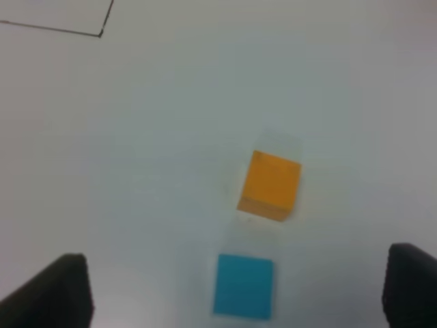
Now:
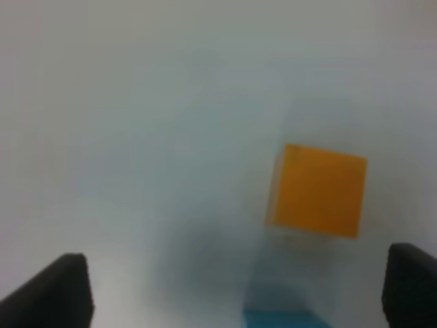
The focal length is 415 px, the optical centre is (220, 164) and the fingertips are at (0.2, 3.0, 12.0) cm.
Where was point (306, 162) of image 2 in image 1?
[265, 162]
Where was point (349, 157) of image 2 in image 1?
[291, 162]
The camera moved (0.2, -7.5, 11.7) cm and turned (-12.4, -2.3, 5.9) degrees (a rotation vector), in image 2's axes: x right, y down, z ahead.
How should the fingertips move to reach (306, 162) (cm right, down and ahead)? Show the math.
In image 1: (265, 162)
Lens distortion: small
With the camera's turn undone = (265, 162) rotated by (12.4, 2.3, -5.9) degrees = (278, 65)
Disparity in y = 65 - 162 = -97 px
Pixels from centre = 65 - 164 = -99 px
Depth = (focal length × move down - pixels from centre × move ahead) / disparity = (415 × (-7.5) - (-99) × 11.7) / (-97) = (-3112.5 - (-1158.3)) / (-97) = -1954.2 / (-97) = 20.1 cm
Right of the camera = (x - centre x) × depth / focal length = (306 - 220) × 20.1 / 415 = 4.2 cm
Down from the camera = (y - centre y) × depth / focal length = (162 - 164) × 20.1 / 415 = -0.1 cm
Offset = (right, down, depth) - fingertips = (4.2, -0.1, 20.1) - (0.2, 3.0, 12.0) = (4.0, -3.1, 8.1) cm
If I closed now, would that point be between the fingertips? no
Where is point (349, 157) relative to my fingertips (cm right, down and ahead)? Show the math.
In image 1: (291, 162)
Lens distortion: small
With the camera's turn undone = (291, 162) rotated by (12.4, 2.3, -5.9) degrees = (305, 62)
Disparity in y = 62 - 157 = -95 px
Pixels from centre = 62 - 164 = -102 px
Depth = (focal length × move down - pixels from centre × move ahead) / disparity = (415 × (-7.5) - (-102) × 11.7) / (-95) = (-3112.5 - (-1193.4)) / (-95) = -1919.1 / (-95) = 20.2 cm
Right of the camera = (x - centre x) × depth / focal length = (349 - 220) × 20.2 / 415 = 6.3 cm
Down from the camera = (y - centre y) × depth / focal length = (157 - 164) × 20.2 / 415 = -0.3 cm
Offset = (right, down, depth) - fingertips = (6.3, -0.3, 20.2) - (0.2, 3.0, 12.0) = (6.1, -3.3, 8.2) cm
If I closed now, would that point be between the fingertips? no
